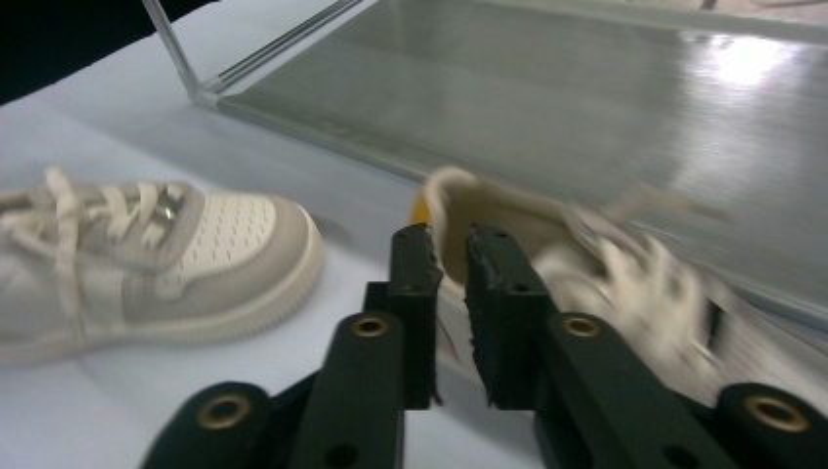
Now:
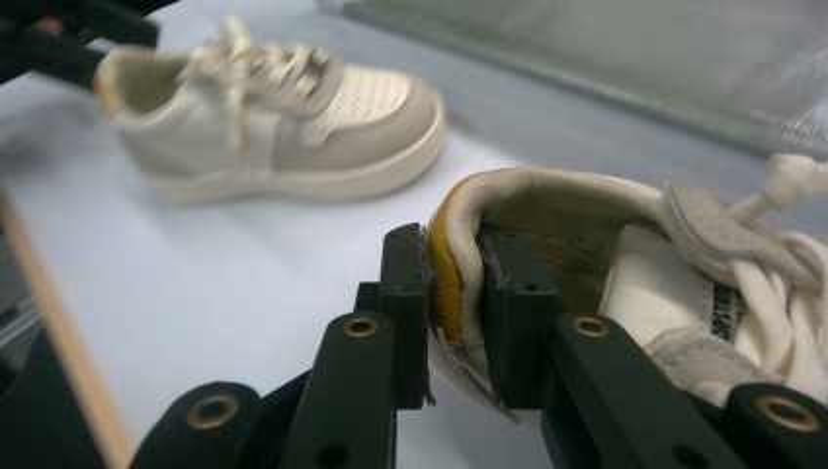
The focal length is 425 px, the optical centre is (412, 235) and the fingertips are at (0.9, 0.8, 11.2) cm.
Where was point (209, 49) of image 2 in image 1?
[23, 215]
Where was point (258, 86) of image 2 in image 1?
[96, 242]
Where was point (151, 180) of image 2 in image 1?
out of view
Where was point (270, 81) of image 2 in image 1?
[110, 234]
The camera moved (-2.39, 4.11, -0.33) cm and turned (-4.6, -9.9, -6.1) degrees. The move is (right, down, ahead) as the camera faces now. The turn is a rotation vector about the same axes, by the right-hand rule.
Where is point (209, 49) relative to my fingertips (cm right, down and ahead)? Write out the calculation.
Match in image 1: (23, 215)
Lens distortion: small
With the camera's turn undone = (23, 215) rotated by (4.6, 9.9, 6.1) degrees = (143, 152)
Parallax in y = 152 - 49 = 103 px
Pixels from centre = 152 - 235 = -83 px
Depth = (focal length * move down - pixels from centre * move ahead) / parallax = (425 * 4.11 - (-83) * (-0.33)) / 103 = (1746.75 - 27.39) / 103 = 1719.36 / 103 = 16.7 cm
Right of the camera = (x - centre x) * depth / focal length = (209 - 412) * 16.7 / 425 = -8.0 cm
Down from the camera = (y - centre y) * depth / focal length = (49 - 235) * 16.7 / 425 = -7.3 cm
From the fingertips = (right, down, depth) - fingertips = (-8.0, -7.3, 16.7) - (0.9, 0.8, 11.2) = (-8.9, -8.1, 5.5) cm
Would closing now pinch that exact spot? no
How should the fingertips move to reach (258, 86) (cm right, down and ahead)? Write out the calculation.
Match in image 1: (96, 242)
Lens distortion: small
With the camera's turn undone = (96, 242) rotated by (4.6, 9.9, 6.1) degrees = (199, 182)
Parallax in y = 182 - 86 = 96 px
Pixels from centre = 182 - 235 = -53 px
Depth = (focal length * move down - pixels from centre * move ahead) / parallax = (425 * 4.11 - (-53) * (-0.33)) / 96 = (1746.75 - 17.49) / 96 = 1729.26 / 96 = 18.0 cm
Right of the camera = (x - centre x) * depth / focal length = (258 - 412) * 18.0 / 425 = -6.5 cm
Down from the camera = (y - centre y) * depth / focal length = (86 - 235) * 18.0 / 425 = -6.3 cm
From the fingertips = (right, down, depth) - fingertips = (-6.5, -6.3, 18.0) - (0.9, 0.8, 11.2) = (-7.4, -7.1, 6.8) cm
Would closing now pinch that exact spot? no
